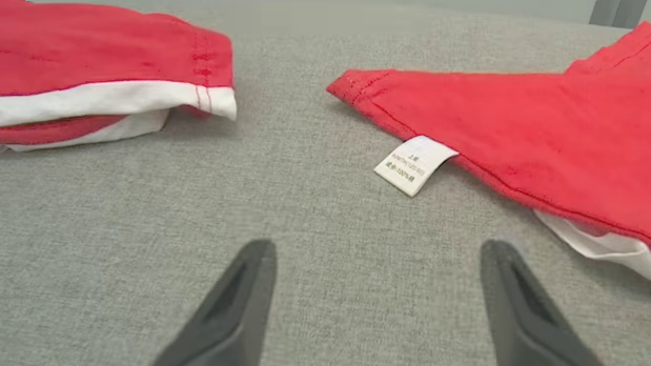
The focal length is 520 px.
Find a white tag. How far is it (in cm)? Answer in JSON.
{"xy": [415, 159], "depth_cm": 22.8}
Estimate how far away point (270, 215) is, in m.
0.21
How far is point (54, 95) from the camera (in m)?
0.22
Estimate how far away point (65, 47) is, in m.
0.23
